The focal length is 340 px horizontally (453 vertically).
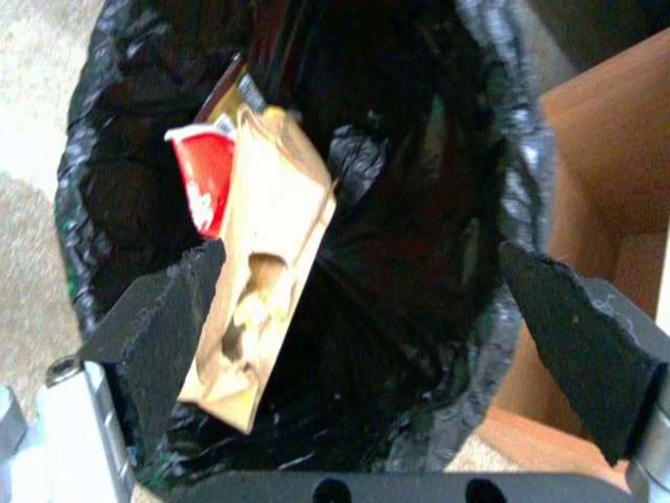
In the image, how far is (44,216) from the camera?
35.0cm

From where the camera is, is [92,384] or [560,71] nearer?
[92,384]

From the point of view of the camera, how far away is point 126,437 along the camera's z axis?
2.83 inches

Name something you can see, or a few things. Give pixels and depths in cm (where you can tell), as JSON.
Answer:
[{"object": "crumpled brown paper bag", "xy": [269, 272]}, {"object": "red-white snack packet", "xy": [202, 179], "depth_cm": 29.3}]

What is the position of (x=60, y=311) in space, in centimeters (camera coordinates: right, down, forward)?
(-28.5, 4.6, 35.2)

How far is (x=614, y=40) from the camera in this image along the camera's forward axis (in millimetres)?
807

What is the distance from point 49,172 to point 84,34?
0.12 meters

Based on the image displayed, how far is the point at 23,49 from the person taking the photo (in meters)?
0.35

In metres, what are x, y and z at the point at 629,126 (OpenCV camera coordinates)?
(0.432, -0.138, 0.500)

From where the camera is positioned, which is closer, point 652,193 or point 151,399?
point 151,399

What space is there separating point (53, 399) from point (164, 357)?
0.076ft

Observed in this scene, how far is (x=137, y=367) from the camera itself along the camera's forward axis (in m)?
0.07

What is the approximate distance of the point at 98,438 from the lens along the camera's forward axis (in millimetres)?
60

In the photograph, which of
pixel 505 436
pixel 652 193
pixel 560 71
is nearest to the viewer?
pixel 505 436

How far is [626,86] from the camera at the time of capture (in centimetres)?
46.4

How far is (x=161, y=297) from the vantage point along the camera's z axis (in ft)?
0.27

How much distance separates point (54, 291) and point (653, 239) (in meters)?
0.89
